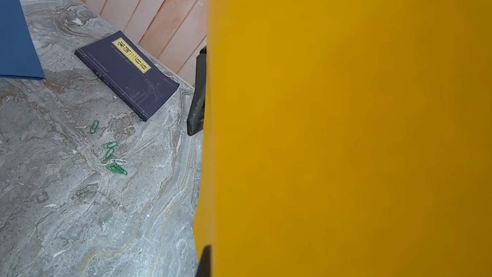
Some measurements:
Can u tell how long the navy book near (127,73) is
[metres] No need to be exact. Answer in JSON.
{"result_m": 0.18}

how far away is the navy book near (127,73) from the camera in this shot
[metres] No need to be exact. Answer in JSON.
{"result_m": 0.51}

